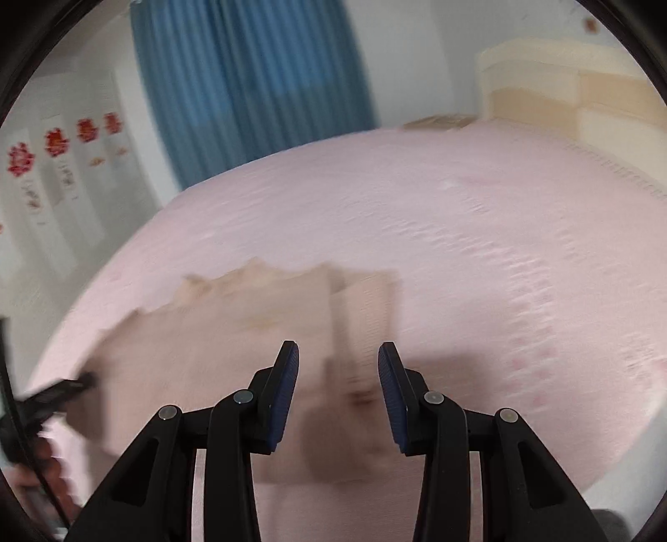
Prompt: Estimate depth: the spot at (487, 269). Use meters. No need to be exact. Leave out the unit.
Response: 0.25

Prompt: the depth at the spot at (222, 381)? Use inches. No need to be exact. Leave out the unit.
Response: 8

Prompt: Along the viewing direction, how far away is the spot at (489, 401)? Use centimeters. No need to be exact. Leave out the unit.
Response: 14

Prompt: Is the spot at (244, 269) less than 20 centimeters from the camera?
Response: No

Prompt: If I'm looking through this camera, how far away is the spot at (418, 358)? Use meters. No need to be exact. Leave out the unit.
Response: 0.19

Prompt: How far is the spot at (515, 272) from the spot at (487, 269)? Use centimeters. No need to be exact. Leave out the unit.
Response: 3

